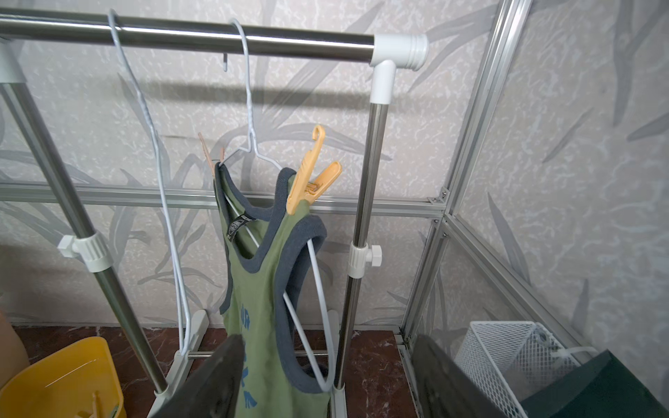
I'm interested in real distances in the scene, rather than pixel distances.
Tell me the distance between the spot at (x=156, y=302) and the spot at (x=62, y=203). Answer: 473 millimetres
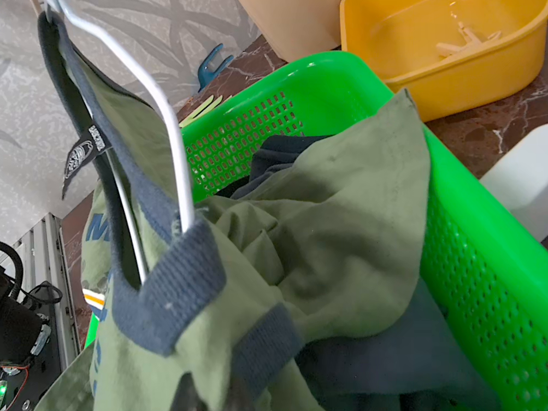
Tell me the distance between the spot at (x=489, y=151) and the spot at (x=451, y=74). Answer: 66 millimetres
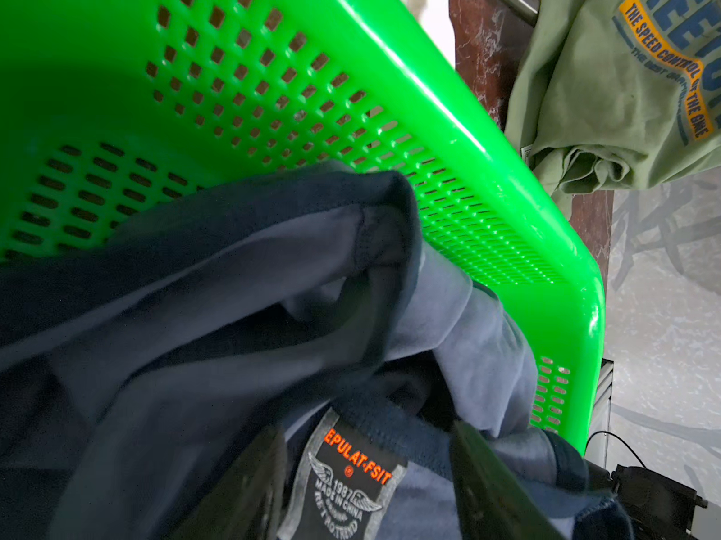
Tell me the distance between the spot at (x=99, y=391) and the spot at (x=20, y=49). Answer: 90 millimetres
